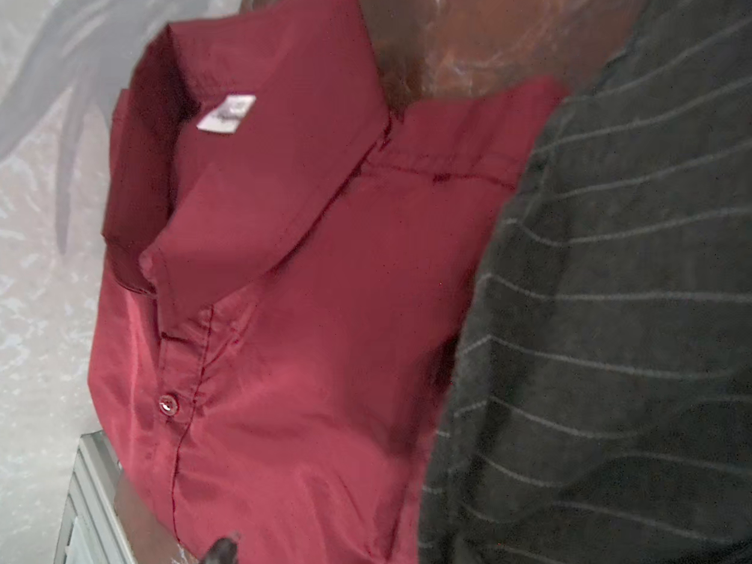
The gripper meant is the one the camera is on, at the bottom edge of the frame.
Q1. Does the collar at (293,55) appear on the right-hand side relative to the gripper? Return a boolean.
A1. False

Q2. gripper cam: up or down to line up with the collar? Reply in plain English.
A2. Nudge it up.

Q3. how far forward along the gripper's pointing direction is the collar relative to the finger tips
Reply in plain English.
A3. 109 millimetres.

